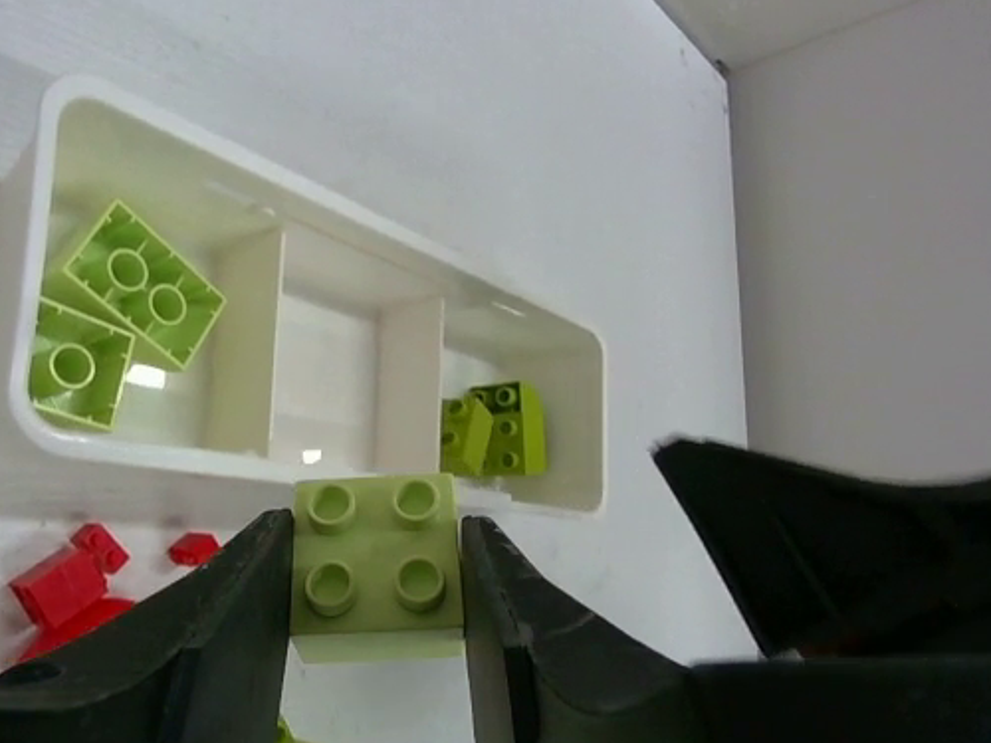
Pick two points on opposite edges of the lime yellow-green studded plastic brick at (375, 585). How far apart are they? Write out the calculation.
True size: about 3.4 cm
Opposite edges: (369, 477), (379, 657)
Size in the image = sqrt((379 - 369)^2 + (657 - 477)^2) = 180 px
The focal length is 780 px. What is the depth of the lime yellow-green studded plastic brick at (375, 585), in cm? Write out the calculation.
Distance from the camera = focal length * true size / size in the image = 780 * 3.4 / 180 = 14.7 cm
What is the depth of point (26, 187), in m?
0.19
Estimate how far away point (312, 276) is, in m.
0.31
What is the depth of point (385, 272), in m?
0.31
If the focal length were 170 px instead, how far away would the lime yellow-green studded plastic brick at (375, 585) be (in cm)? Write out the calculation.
Distance from the camera = focal length * true size / size in the image = 170 * 3.4 / 180 = 3.2 cm
